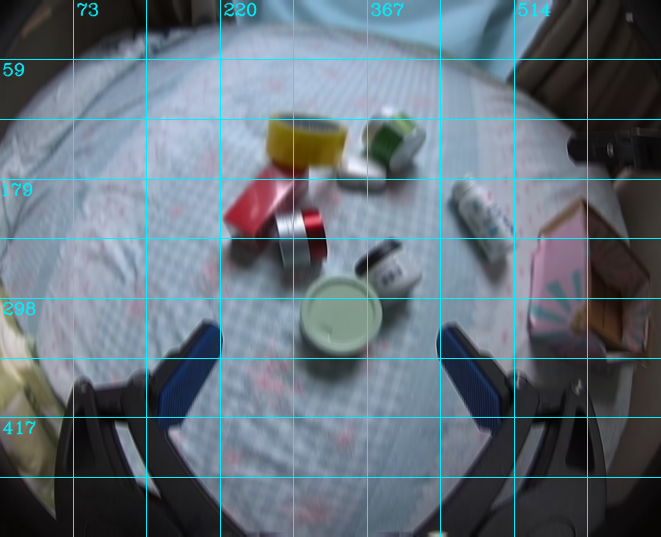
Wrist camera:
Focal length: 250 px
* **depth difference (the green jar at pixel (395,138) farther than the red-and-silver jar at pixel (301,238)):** 47 millimetres
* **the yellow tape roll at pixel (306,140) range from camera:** 237 millimetres
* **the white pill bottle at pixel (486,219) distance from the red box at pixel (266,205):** 240 millimetres
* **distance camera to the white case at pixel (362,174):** 285 millimetres
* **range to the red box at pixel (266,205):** 232 millimetres
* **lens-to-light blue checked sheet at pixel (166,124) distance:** 325 millimetres
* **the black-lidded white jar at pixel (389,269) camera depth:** 211 millimetres
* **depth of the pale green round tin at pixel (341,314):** 206 millimetres
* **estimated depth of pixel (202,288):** 231 millimetres
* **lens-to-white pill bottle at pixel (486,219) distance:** 251 millimetres
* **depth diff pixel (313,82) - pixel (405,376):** 164 millimetres
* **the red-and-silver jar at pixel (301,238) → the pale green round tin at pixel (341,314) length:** 73 millimetres
